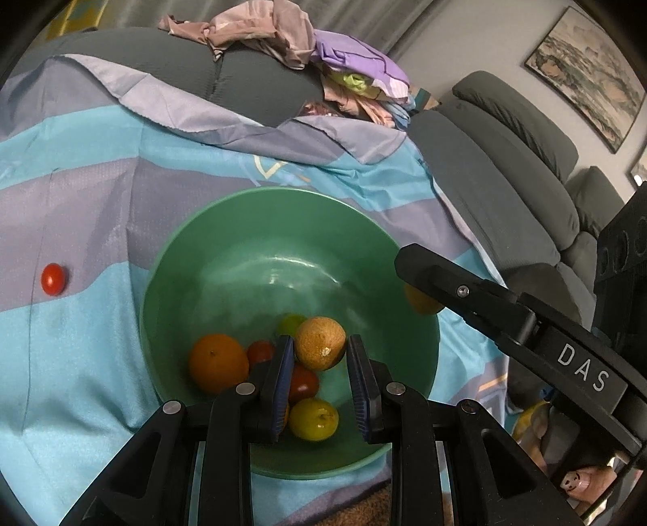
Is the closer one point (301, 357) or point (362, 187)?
point (301, 357)

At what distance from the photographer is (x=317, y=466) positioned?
11.1cm

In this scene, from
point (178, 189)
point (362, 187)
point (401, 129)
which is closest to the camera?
point (178, 189)

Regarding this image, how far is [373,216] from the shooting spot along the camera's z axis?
1.682ft

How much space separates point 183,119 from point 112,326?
39.0cm

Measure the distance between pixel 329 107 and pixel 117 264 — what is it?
1.828ft

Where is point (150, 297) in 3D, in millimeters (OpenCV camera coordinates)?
(-100, 12, 120)

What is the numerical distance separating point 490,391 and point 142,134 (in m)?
0.799

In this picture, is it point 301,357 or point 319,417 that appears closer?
point 301,357

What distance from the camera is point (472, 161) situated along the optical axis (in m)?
0.601

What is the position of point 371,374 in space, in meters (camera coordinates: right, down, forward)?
(0.018, 0.036, 0.086)

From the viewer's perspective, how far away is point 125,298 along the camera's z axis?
14.1cm

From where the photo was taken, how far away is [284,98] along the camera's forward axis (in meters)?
0.466

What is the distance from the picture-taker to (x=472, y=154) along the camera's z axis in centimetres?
60.8

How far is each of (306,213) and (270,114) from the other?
41.8 cm

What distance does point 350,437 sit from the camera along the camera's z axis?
149 mm

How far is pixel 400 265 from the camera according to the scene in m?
0.113

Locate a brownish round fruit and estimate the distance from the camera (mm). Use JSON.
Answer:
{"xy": [320, 343], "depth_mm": 112}

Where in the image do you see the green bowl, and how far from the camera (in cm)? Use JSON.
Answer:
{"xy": [170, 259], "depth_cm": 13.9}
